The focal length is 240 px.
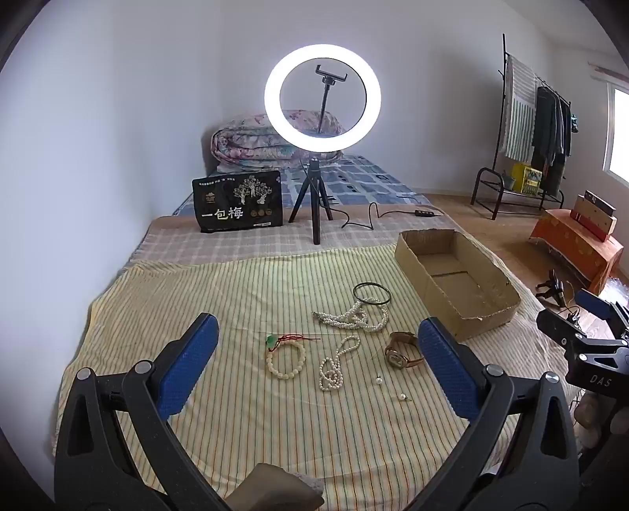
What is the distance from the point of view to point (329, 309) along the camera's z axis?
1.286ft

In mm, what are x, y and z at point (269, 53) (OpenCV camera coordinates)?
(-323, -1361, 1263)

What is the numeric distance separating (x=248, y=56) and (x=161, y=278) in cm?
163.5

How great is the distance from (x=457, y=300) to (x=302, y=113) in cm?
115.9

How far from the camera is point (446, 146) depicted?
1.787 metres

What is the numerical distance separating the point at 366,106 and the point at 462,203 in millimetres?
1839

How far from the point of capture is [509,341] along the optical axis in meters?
0.304

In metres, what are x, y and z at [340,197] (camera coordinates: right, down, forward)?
(0.091, -0.191, 0.894)

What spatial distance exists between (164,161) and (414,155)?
1.832 meters

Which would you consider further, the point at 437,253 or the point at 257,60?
the point at 257,60

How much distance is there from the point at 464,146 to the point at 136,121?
237.0cm

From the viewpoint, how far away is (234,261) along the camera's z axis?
1.624 ft

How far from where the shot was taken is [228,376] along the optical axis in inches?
10.93

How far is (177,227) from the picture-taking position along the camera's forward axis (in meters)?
0.624

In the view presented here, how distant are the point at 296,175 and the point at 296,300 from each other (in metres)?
0.863

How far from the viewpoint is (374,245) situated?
22.65 inches

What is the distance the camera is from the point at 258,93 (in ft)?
4.654

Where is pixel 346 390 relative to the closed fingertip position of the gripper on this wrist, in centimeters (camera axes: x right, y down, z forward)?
(4.0, 14.7, 14.1)

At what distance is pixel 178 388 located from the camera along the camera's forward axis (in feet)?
0.212

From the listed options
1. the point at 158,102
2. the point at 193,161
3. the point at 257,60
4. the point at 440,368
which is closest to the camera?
the point at 440,368

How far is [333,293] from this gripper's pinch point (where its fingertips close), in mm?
300

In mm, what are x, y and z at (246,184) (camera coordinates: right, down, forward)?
(-176, -163, 587)

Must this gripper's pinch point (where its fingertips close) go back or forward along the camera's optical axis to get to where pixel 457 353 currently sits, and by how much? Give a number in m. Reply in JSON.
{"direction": "back", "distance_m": 0.059}

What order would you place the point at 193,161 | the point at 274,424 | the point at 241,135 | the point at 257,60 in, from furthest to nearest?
1. the point at 257,60
2. the point at 241,135
3. the point at 193,161
4. the point at 274,424

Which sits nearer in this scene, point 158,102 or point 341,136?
point 341,136

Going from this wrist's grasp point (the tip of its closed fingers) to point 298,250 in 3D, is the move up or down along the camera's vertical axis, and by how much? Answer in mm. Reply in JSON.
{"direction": "up", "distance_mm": 29}

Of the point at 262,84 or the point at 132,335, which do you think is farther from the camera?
the point at 262,84
